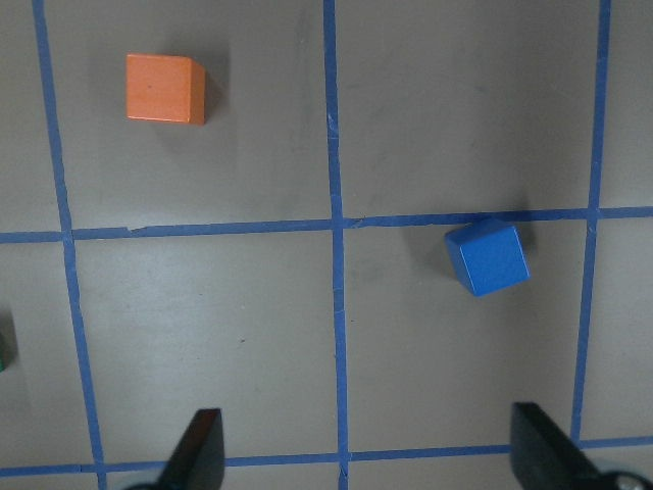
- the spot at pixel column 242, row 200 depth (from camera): 43.1cm.
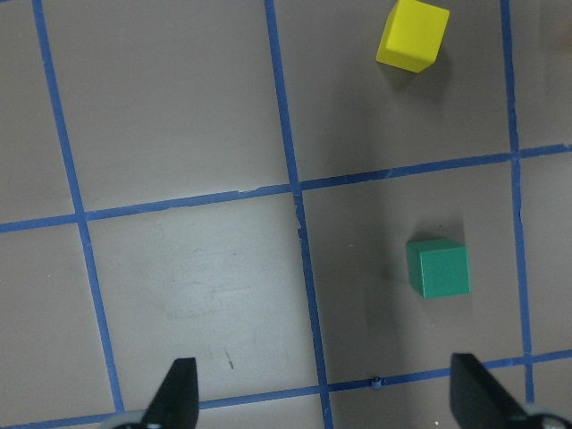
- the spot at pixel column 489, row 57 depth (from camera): 44.0cm.
